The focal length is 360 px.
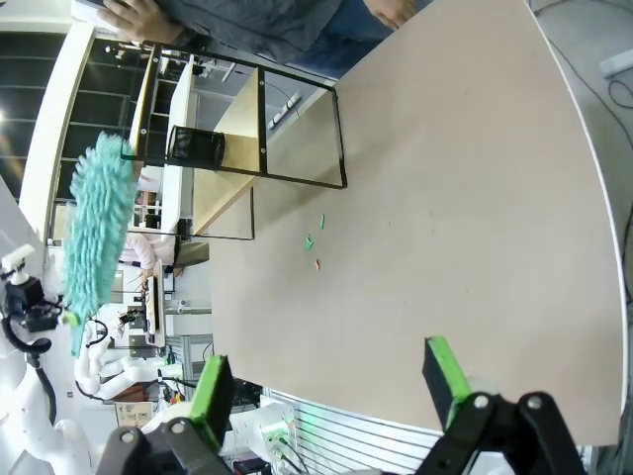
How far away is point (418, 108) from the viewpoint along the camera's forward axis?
46.7 centimetres

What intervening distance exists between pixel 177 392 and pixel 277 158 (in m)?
2.069

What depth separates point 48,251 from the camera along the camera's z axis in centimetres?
475.4

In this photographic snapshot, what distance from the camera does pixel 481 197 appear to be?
0.384 metres

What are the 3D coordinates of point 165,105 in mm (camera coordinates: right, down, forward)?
(-2703, -2488, 5634)

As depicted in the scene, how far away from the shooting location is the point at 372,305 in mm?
534

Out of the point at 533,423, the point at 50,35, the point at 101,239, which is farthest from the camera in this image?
the point at 50,35

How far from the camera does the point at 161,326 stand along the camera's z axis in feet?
7.407

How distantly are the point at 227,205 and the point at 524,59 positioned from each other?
0.533 meters

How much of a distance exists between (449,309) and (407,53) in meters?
0.379

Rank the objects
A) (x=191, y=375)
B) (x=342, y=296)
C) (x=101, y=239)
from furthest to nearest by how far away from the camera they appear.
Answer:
(x=191, y=375) > (x=342, y=296) > (x=101, y=239)

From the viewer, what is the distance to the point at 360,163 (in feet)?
1.878

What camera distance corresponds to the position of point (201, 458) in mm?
81

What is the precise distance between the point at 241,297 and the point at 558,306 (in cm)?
82.5

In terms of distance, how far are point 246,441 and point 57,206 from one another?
5.803 meters

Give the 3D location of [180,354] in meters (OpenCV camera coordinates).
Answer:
(-1.009, 0.811, 2.416)

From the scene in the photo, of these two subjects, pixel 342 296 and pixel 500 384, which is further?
pixel 342 296

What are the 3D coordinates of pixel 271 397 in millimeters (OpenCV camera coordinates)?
(-153, 511, 1115)

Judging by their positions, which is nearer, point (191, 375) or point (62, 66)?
point (191, 375)

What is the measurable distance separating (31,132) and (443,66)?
21.418 ft

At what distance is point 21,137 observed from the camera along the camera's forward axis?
4239 millimetres

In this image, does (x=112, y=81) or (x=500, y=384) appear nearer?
(x=500, y=384)

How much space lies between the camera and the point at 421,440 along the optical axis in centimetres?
58.8
